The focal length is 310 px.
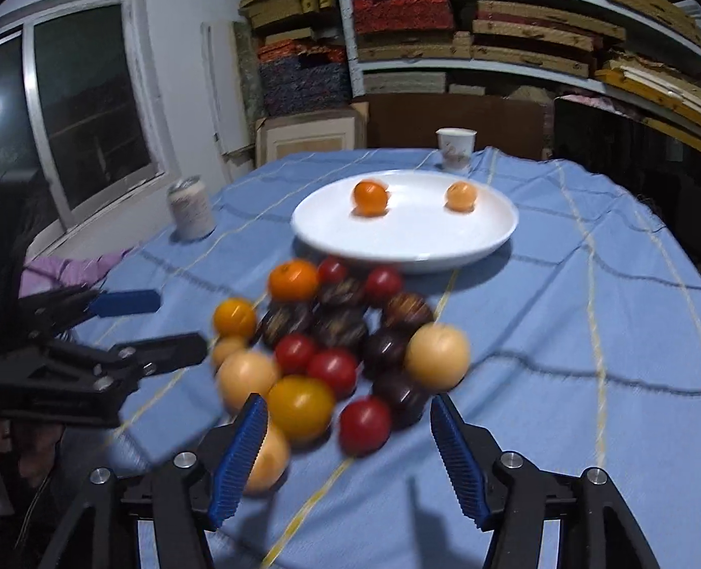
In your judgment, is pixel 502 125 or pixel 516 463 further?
pixel 502 125

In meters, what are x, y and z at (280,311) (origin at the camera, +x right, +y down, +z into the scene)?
(-0.055, 0.021, 0.238)

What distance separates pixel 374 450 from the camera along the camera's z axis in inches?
6.04

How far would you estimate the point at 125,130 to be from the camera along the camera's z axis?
1.065 metres

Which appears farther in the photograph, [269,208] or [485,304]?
[269,208]

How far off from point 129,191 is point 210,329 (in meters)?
1.360

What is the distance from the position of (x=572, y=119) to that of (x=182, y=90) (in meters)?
1.738

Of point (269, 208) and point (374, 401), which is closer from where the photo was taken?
point (374, 401)

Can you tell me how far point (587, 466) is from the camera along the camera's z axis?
0.120 meters

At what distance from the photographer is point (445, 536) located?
0.108 meters

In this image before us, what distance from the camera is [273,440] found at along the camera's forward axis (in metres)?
0.141

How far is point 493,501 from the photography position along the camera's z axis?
55 mm

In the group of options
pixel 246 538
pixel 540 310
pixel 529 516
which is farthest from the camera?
pixel 540 310

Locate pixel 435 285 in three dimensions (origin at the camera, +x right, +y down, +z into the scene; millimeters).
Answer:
(77, 0, 278)

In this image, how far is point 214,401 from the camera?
19.4 cm

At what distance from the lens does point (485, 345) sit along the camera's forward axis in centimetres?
21.1

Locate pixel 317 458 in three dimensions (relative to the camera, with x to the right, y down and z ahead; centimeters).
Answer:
(-1.9, 9.6, 15.4)

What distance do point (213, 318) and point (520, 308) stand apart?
0.820ft

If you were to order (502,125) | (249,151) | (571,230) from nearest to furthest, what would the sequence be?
1. (571,230)
2. (502,125)
3. (249,151)

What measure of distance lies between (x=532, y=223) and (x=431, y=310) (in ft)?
0.833

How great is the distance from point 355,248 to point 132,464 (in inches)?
11.16

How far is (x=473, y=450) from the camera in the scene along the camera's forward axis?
0.074 meters

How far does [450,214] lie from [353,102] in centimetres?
129.7
